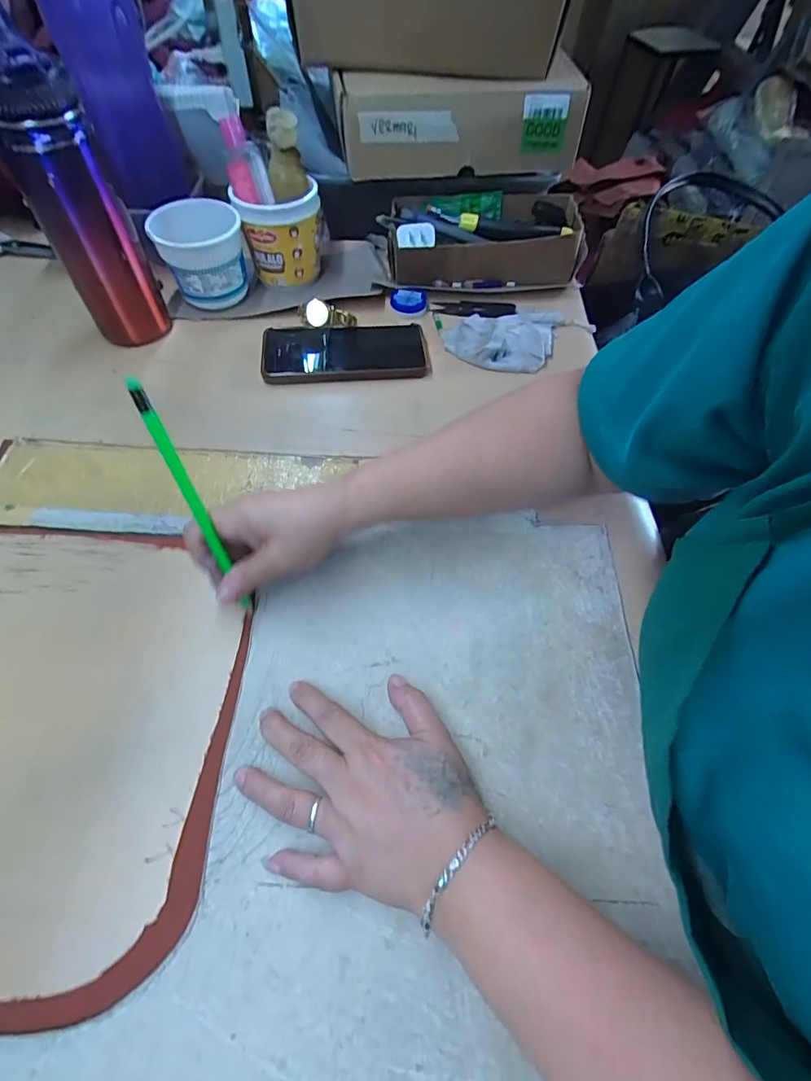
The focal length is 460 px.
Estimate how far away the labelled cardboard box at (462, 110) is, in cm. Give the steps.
Edges: (340, 133), (587, 108)
Physical size across the view ≈ 27.9 cm
Size in pixels = √((587 - 340)² + (133 - 108)²) = 248 px
Distance from the camera = focal length × physical size / size in pixels = 460 × 27.9 / 248 = 51.8 cm
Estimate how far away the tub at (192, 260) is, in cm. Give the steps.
Edges: (197, 197), (197, 309)
Physical size across the view ≈ 12.3 cm
Size in pixels = 309 - 197 = 112 px
Distance from the camera = focal length × physical size / size in pixels = 460 × 12.3 / 112 = 50.5 cm
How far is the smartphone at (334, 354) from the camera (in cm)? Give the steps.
Edges: (261, 357), (426, 350)
Physical size across the view ≈ 17.6 cm
Size in pixels = √((426 - 261)² + (357 - 350)²) = 165 px
Distance from the camera = focal length × physical size / size in pixels = 460 × 17.6 / 165 = 49.1 cm
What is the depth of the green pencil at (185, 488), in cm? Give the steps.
Edges: (130, 377), (229, 572)
Physical size across the view ≈ 13.6 cm
Size in pixels = √((229 - 130)² + (572 - 377)²) = 219 px
Distance from the camera = focal length × physical size / size in pixels = 460 × 13.6 / 219 = 28.6 cm
